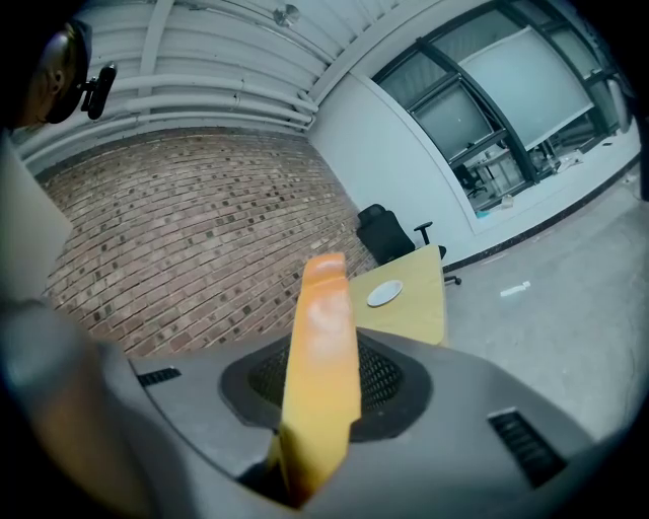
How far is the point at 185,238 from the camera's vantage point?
2.162ft

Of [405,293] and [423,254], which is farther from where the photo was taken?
[423,254]

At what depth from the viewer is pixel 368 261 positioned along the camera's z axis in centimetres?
166.1

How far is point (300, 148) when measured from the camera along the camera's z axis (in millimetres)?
1707

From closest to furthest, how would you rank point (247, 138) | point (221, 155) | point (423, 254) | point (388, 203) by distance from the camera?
1. point (423, 254)
2. point (221, 155)
3. point (247, 138)
4. point (388, 203)

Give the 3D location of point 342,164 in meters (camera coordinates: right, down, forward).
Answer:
(0.205, -1.213, 1.835)

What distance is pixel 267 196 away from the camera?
1118 millimetres

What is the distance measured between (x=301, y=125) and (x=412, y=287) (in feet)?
7.411

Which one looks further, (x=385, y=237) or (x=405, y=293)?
(x=385, y=237)

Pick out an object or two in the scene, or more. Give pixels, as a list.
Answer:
- bread [319, 406]

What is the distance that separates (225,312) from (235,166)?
108.5 centimetres

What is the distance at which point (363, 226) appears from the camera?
1.710 meters

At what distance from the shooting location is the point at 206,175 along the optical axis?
2.746ft

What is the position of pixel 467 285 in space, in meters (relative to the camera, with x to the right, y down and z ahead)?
(1.405, 0.285, 1.192)

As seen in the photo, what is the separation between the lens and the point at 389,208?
1741mm

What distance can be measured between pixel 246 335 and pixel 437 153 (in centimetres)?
217.8

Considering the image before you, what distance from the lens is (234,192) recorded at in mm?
949

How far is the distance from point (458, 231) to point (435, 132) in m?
1.227
